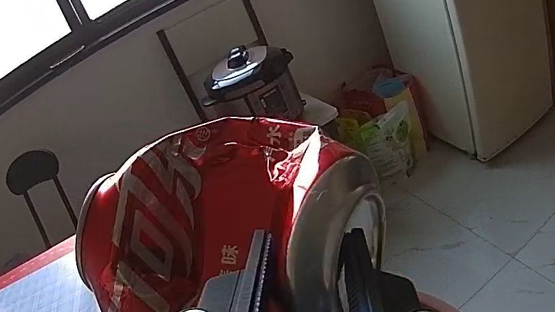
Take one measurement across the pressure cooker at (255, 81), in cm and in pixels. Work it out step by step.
Real size ≈ 27.7 cm
Endpoints: (205, 80), (294, 82)
Apparent size = √((294 - 205)² + (82 - 80)²) = 89 px
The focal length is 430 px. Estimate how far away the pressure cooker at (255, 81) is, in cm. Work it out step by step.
Distance from the camera = focal length × real size / apparent size = 430 × 27.7 / 89 = 133.8 cm
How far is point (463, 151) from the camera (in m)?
1.625
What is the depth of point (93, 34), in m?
1.420
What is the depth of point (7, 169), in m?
1.283
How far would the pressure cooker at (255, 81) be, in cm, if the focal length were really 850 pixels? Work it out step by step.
Distance from the camera = focal length × real size / apparent size = 850 × 27.7 / 89 = 264.6 cm
